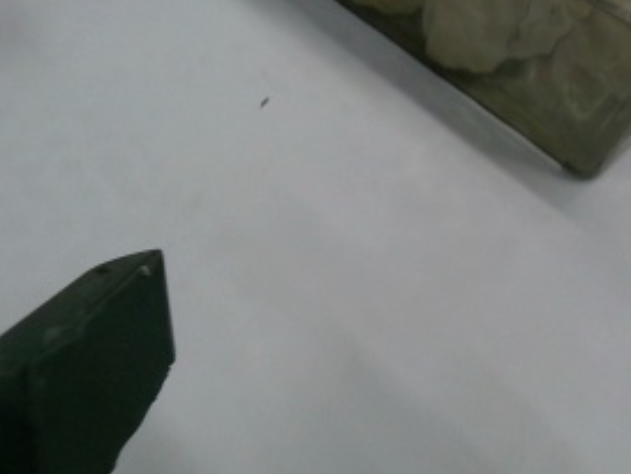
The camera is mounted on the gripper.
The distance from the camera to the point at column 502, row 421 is 17 cm.
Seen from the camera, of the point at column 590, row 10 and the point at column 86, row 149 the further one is the point at column 86, row 149.
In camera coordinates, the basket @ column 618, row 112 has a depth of 17 cm.
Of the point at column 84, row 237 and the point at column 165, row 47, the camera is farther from the point at column 165, row 47.
